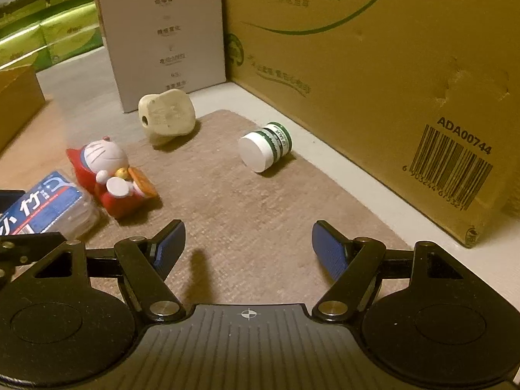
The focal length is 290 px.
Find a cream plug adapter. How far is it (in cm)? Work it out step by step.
Location: (166, 116)
Edge pixels: (158, 94), (176, 137)
Size in pixels = sqrt((176 - 158)**2 + (137 - 94)**2) = 47 px
Actual size ~ 4.1 cm
Depth = focal length * actual size / size in pixels = 290 * 4.1 / 47 = 25.3 cm
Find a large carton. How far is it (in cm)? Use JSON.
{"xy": [383, 25], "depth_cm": 15.3}
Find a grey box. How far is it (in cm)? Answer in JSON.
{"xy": [160, 22], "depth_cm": 26.1}
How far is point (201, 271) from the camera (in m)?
0.164
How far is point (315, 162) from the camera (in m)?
0.234
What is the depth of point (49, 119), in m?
0.303
